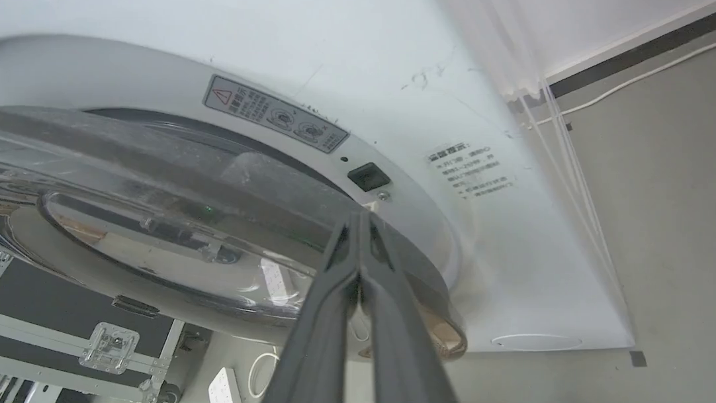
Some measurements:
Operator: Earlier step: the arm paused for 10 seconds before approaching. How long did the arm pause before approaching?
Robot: The arm paused for 10 seconds.
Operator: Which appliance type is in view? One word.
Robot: Washer
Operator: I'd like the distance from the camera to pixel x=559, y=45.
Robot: Its depth is about 634 mm.
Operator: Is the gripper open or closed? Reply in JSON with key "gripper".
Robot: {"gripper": "closed"}
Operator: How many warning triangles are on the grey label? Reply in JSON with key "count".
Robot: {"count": 1}
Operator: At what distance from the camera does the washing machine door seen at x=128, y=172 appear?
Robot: That's 115 mm.
